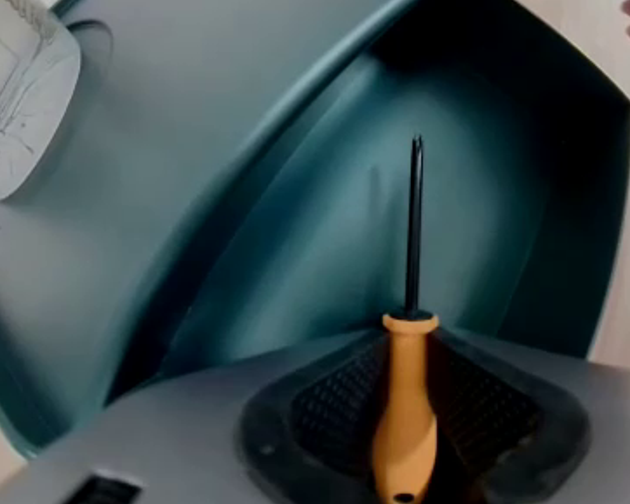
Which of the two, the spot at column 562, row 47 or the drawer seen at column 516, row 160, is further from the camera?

The drawer seen at column 516, row 160, by depth.

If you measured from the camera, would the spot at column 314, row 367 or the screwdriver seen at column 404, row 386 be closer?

The spot at column 314, row 367 is closer to the camera.

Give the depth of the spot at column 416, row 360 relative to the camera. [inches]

It's about 3.9 inches away.

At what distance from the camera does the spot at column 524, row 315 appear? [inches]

I'd estimate 3.7 inches.

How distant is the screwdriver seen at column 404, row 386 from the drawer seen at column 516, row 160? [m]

Just about 0.130 meters.

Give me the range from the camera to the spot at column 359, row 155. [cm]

Close to 11.9 centimeters.

